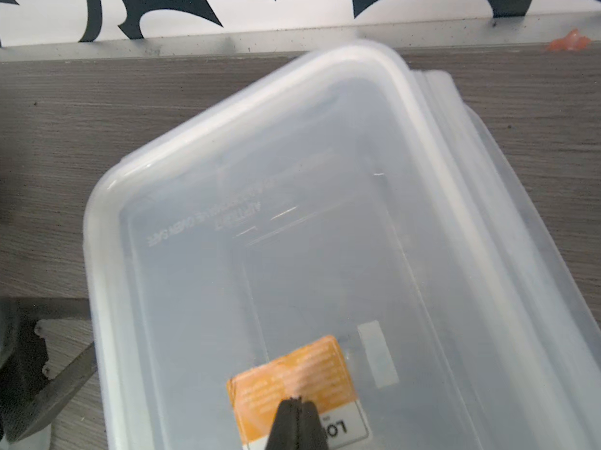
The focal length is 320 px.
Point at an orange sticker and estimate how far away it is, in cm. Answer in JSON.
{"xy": [310, 373], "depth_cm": 10.0}
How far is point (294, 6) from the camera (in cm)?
26.3
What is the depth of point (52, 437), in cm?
26.1
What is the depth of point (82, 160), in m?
0.308
